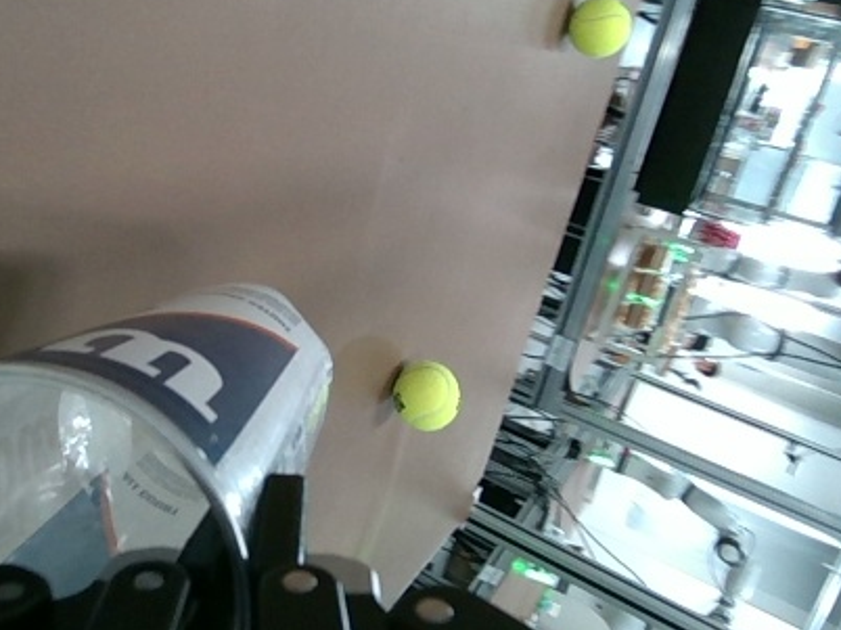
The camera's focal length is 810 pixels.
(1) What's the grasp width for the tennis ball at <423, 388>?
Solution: 0.064 m.
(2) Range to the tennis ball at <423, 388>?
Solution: 0.795 m.
